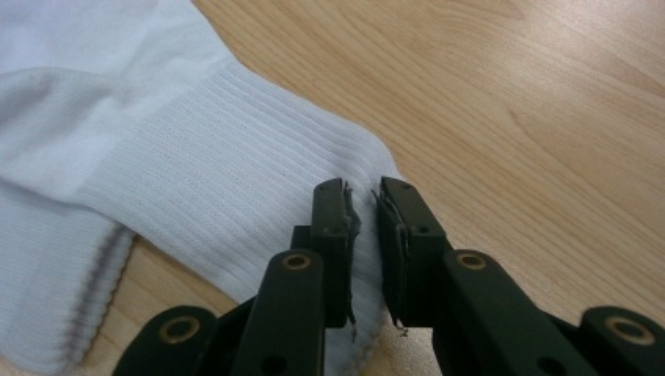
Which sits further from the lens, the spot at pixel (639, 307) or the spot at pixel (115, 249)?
The spot at pixel (639, 307).

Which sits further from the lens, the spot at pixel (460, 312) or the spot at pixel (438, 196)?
The spot at pixel (438, 196).

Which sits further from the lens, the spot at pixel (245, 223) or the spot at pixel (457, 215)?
The spot at pixel (457, 215).

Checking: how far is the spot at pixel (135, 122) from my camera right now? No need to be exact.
About 0.10m.

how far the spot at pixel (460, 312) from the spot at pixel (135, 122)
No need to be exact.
About 0.10m.

